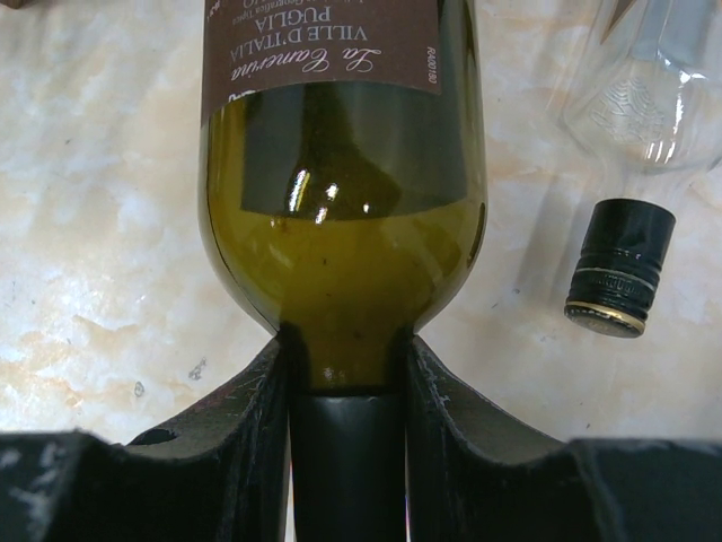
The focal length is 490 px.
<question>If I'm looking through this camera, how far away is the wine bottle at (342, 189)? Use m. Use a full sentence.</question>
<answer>The range from the camera to the wine bottle at (342, 189) is 0.100 metres.</answer>
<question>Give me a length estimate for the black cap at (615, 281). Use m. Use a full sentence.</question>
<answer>The longest side of the black cap at (615, 281) is approximately 0.050 metres.</answer>
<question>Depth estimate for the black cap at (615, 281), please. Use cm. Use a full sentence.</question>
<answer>The black cap at (615, 281) is at a depth of 17.4 centimetres.</answer>
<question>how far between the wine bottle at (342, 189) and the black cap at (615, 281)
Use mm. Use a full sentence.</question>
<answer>In the real scene, the wine bottle at (342, 189) and the black cap at (615, 281) are separated by 122 millimetres, point to point.</answer>
